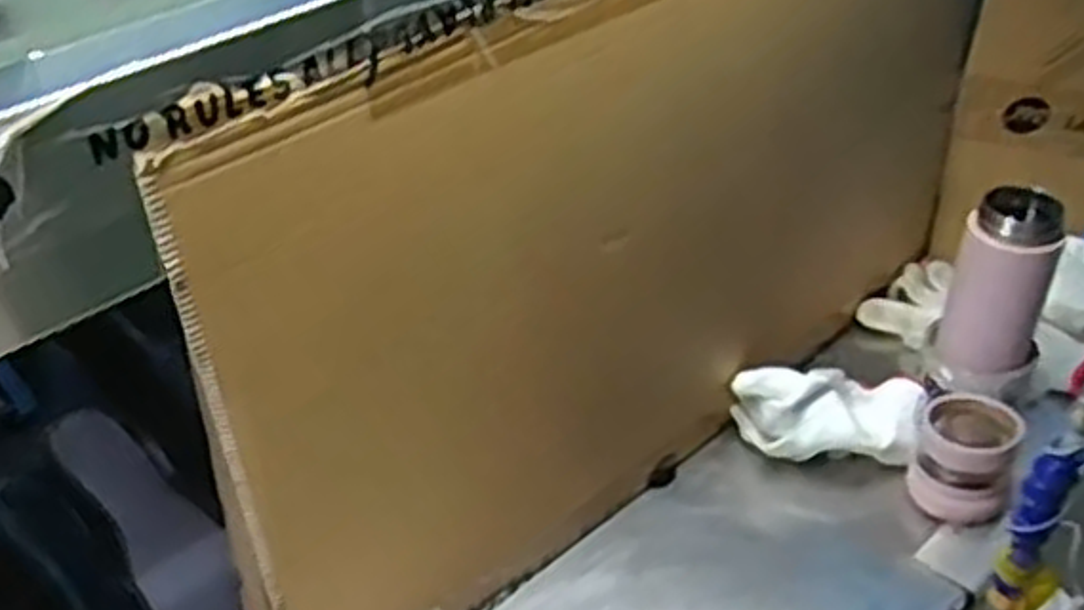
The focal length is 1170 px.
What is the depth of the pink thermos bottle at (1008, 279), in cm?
85.1
